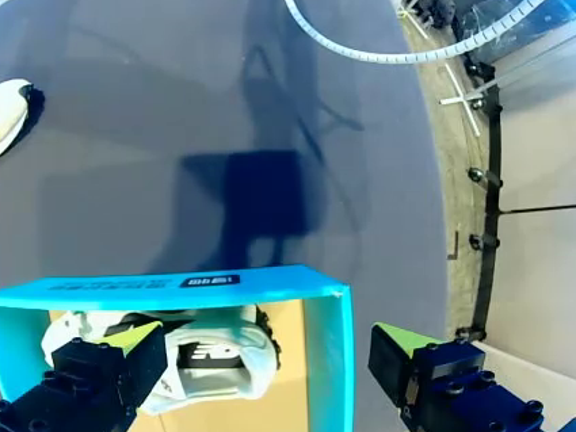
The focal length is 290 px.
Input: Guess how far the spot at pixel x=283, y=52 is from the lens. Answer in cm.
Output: The depth is 36.8 cm.
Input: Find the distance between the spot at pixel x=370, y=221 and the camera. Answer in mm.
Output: It's roughly 375 mm from the lens.
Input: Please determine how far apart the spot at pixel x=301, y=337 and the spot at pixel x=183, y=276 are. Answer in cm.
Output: approx 16.7 cm
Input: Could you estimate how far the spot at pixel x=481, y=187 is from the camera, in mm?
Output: The depth is 1364 mm.
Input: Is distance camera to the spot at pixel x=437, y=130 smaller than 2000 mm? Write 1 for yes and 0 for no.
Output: 1
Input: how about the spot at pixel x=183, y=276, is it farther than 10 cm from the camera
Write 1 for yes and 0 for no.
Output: 1
